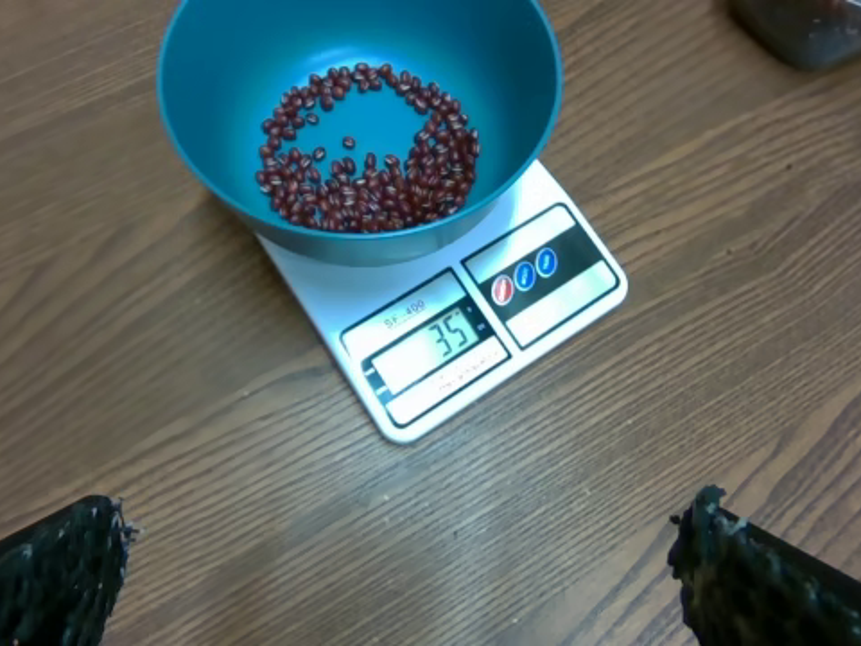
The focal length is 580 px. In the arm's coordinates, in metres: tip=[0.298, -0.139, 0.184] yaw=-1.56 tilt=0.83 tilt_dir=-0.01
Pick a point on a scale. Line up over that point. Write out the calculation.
Scale: at (436, 322)
Going straight down, the gripper lands at: (395, 544)
Gap right in the image ≈ 0.019 m
Gap up in the image ≈ 0.105 m
Image right, in the arm's axes = (cos(yaw), sin(yaw)) = (cos(-1.56), sin(-1.56)) = (0.011, -1.000)
Image up, in the arm's axes = (-sin(yaw), cos(yaw)) = (1.000, 0.011)
Move = gap right × image right + gap up × image up = 0.019 × (0.011, -1.000) + 0.105 × (1.000, 0.011) = (0.105, -0.018) m
New position = tip + move = (0.298, -0.139) + (0.105, -0.018) = (0.403, -0.157) m
Length of the move = √(0.105² + (-0.018)²) = 0.107 m
Lined up before moving (within 0.02 m)? 0.107 ≥ 0.02, so no
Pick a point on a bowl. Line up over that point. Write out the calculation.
Bowl: at (246, 51)
Going straight down, the gripper lands at: (395, 544)
Gap right in the image ≈ -0.077 m
Gap up in the image ≈ 0.224 m
Image right, in the arm's axes = (cos(yaw), sin(yaw)) = (cos(-1.56), sin(-1.56)) = (0.011, -1.000)
Image up, in the arm's axes = (-sin(yaw), cos(yaw)) = (1.000, 0.011)
Move = gap right × image right + gap up × image up = -0.077 × (0.011, -1.000) + 0.224 × (1.000, 0.011) = (0.223, 0.079) m
New position = tip + move = (0.298, -0.139) + (0.223, 0.079) = (0.521, -0.060) m
Length of the move = √(0.223² + 0.079²) = 0.237 m
Lined up before moving (within 0.02 m)? 0.237 ≥ 0.02, so no
